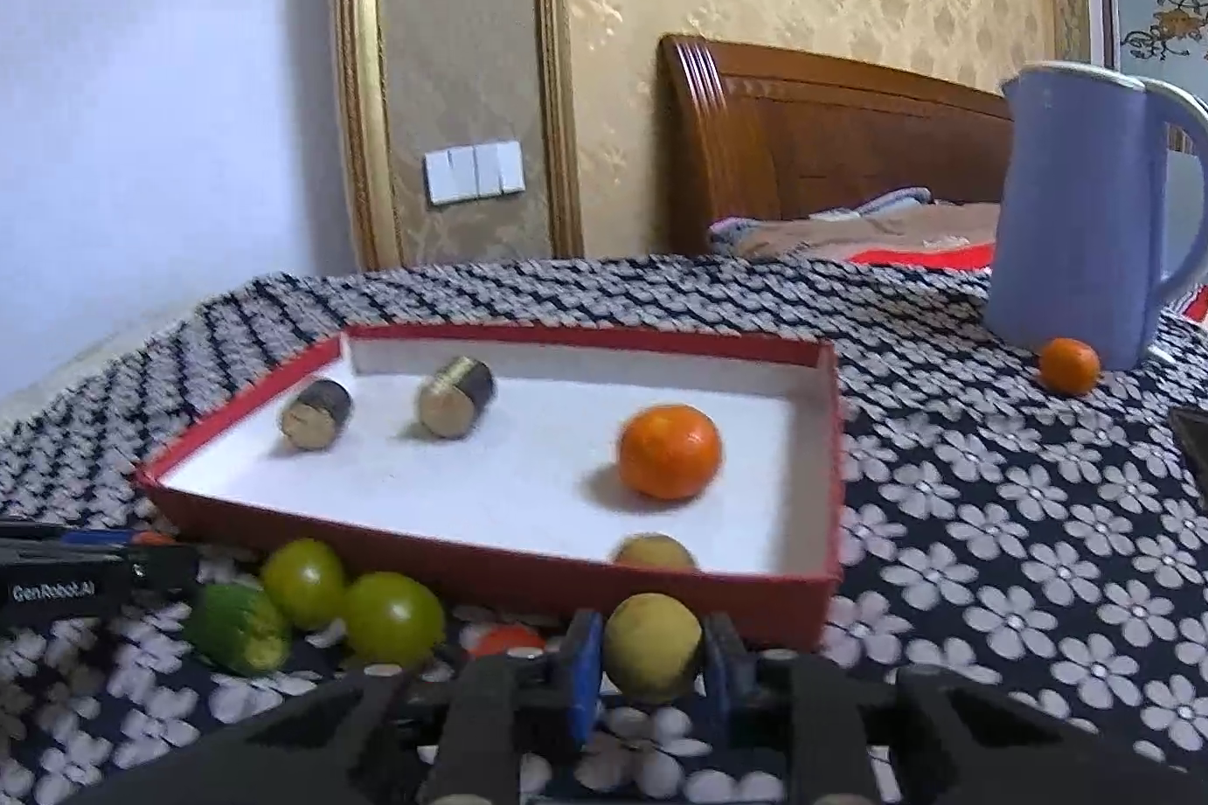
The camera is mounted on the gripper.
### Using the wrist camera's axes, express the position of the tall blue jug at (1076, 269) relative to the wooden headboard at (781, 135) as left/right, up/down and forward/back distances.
Right 3.7 cm, down 57.4 cm and back 88.2 cm

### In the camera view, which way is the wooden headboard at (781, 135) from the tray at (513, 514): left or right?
Right

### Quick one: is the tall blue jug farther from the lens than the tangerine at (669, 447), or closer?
Farther

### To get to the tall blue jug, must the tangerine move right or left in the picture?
Right

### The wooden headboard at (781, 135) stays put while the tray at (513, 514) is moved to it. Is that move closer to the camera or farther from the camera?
Farther

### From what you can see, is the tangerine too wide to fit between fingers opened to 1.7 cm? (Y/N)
Y

